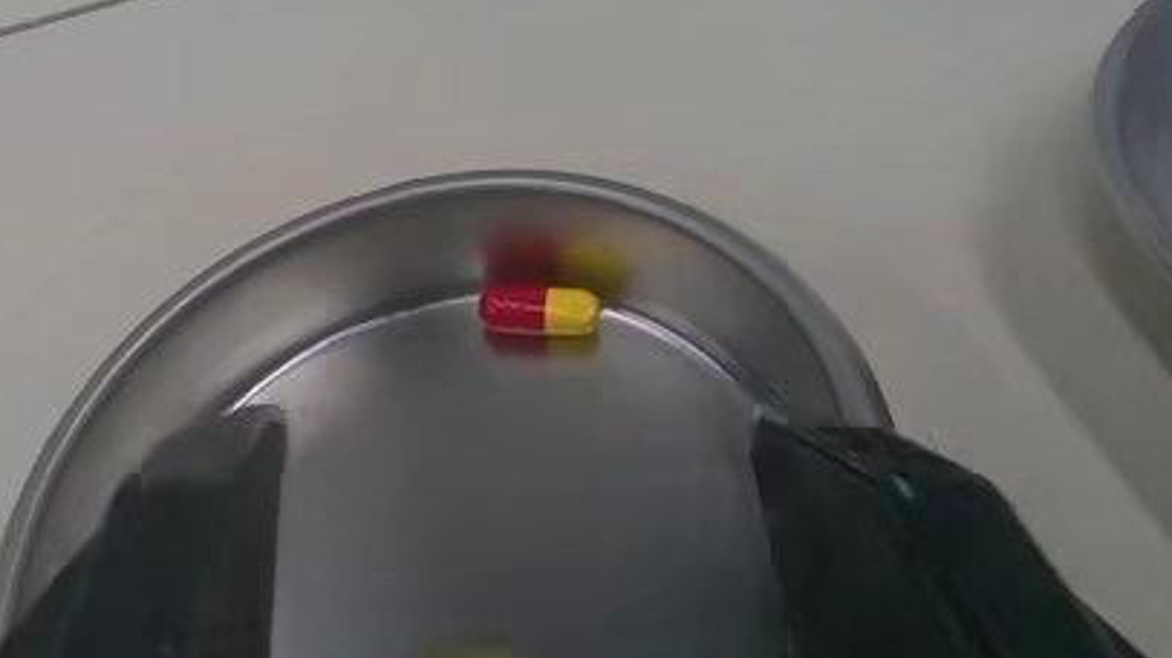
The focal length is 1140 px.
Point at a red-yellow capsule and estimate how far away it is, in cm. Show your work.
Location: (518, 307)
Edge pixels: (480, 310), (598, 310)
Apparent size = 598 - 480 = 118 px
Actual size ≈ 1.8 cm
Depth = focal length × actual size / apparent size = 1140 × 1.8 / 118 = 17.4 cm
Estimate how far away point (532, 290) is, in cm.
17.1
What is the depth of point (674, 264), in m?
0.159
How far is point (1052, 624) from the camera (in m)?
0.066
